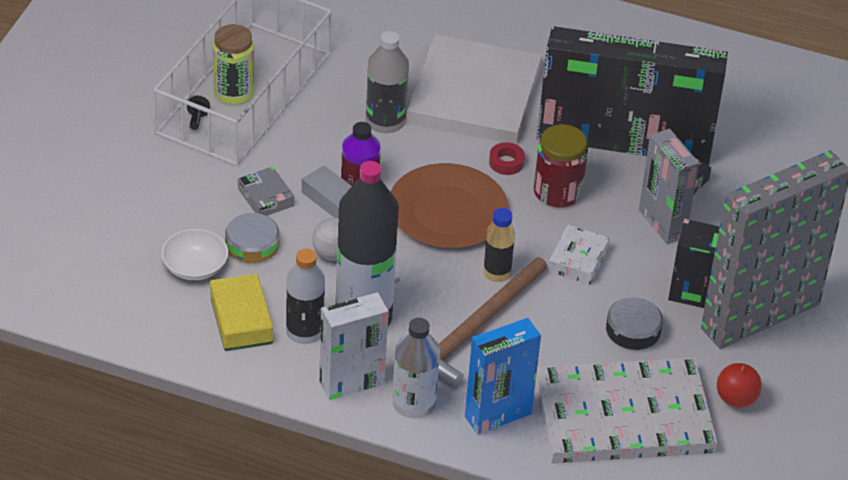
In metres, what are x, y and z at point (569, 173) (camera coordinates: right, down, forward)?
(0.230, -0.105, 3.927)

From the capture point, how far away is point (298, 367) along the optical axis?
3721 millimetres

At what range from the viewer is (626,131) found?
4.049m

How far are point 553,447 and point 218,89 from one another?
910 millimetres

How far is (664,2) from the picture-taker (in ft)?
19.148

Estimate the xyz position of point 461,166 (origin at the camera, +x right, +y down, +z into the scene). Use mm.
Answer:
(61, -119, 4021)

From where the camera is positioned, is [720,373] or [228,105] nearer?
[720,373]

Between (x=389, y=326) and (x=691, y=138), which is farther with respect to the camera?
(x=691, y=138)

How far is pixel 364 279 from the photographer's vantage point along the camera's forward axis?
12.082ft

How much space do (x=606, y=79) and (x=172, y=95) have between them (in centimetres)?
69.5

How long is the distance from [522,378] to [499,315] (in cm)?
23.0

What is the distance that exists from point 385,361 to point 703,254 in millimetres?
515

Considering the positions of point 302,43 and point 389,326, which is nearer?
point 389,326

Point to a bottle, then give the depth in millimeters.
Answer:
(499,246), 3808 millimeters

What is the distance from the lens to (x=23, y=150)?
401.9cm

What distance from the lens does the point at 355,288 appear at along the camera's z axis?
3.700 m

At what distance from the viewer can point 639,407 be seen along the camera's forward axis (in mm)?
3666

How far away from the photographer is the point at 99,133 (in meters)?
4.056
